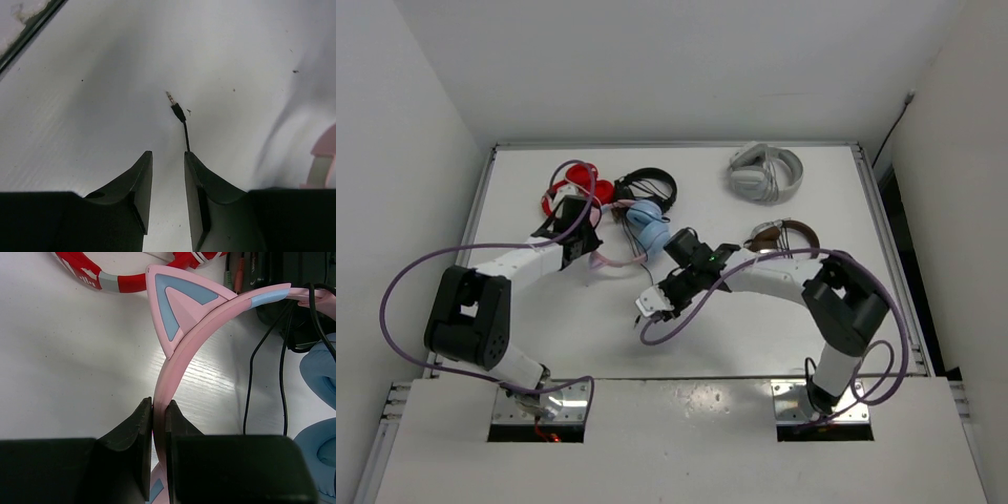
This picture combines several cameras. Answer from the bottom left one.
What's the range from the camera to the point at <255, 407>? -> Its depth is about 0.234 meters.
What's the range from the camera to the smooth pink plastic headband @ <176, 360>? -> Its depth is about 0.118 meters.
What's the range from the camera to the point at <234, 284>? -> Its depth is about 0.205 meters.
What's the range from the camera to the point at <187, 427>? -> Its depth is about 0.091 meters.
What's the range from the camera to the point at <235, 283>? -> Its depth is about 0.204 meters.
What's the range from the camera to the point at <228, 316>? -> Its depth is about 0.117 meters.
